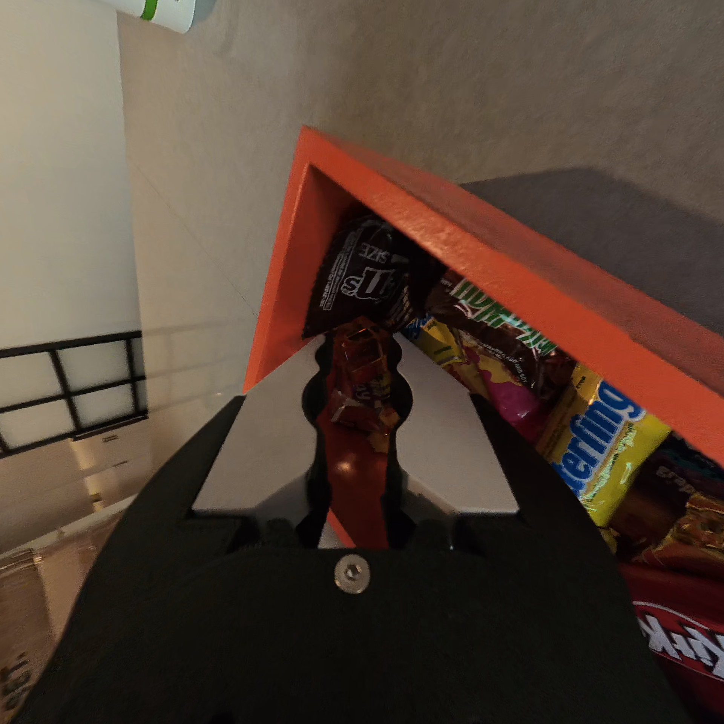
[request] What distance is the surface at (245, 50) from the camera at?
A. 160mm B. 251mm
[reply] B
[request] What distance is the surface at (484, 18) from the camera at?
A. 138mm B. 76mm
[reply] A
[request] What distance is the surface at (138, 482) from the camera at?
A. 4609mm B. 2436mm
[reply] A
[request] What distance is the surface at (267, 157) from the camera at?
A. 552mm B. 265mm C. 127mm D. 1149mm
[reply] B
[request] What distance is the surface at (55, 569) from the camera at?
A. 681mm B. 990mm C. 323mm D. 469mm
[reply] D
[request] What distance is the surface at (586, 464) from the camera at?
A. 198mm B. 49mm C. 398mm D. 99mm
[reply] D
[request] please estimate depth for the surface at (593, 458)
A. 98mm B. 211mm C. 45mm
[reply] A
